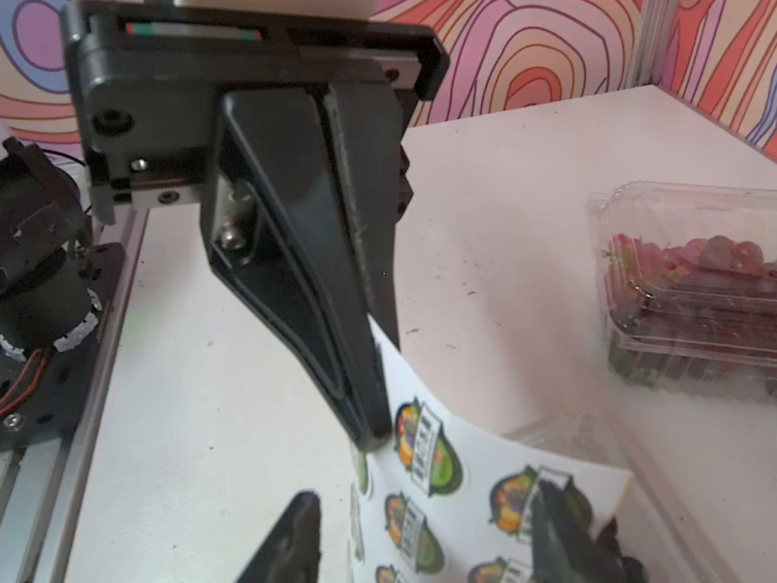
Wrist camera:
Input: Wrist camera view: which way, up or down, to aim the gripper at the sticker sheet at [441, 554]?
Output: down
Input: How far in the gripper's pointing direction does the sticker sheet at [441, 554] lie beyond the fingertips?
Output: 0.3 in
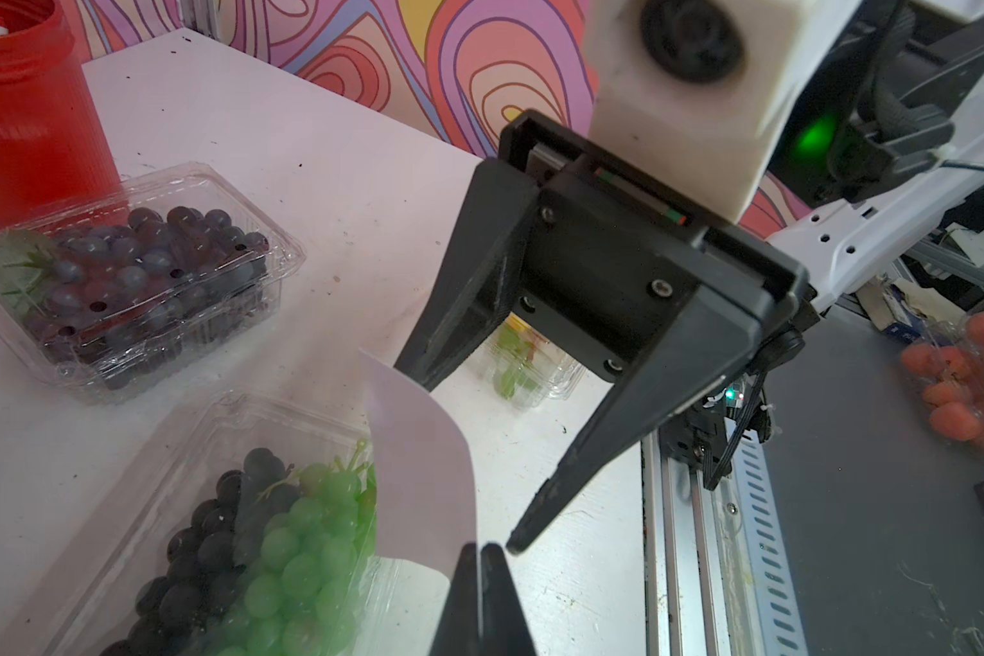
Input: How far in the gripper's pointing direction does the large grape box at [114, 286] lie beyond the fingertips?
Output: 7.4 in
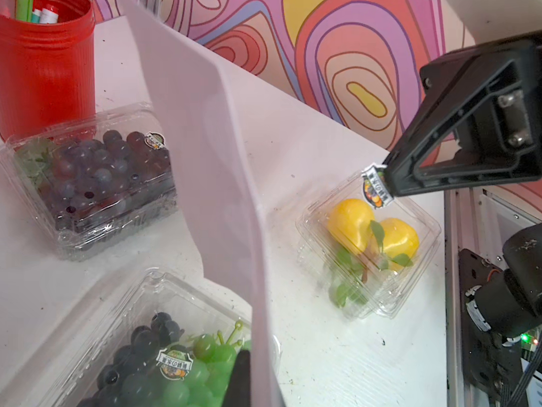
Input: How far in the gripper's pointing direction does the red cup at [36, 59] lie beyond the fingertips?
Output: 10.9 in
